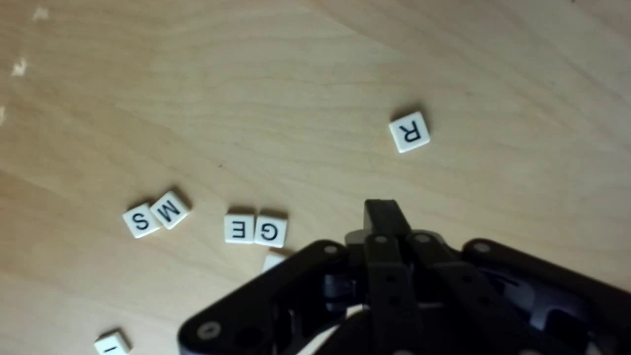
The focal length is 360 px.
what is distance of point 263,275 to the camera
(Unit: centimeters) Just the number.
10.7
Tell me the distance between the camera and point 296,110. (Unit: centimeters) Just the number.
21.3
Which one is closer to the lens, point 556,135 or point 65,241, in this image?
point 556,135
Please give distance of point 65,241 from point 114,307. (Unit: centimeters) Just the number.
5.6
From where this photo was taken, how far away is point 357,202 (centimeters)? Just the number.
22.3
Need to know the nearer one: point 400,94 or point 114,307.
point 400,94
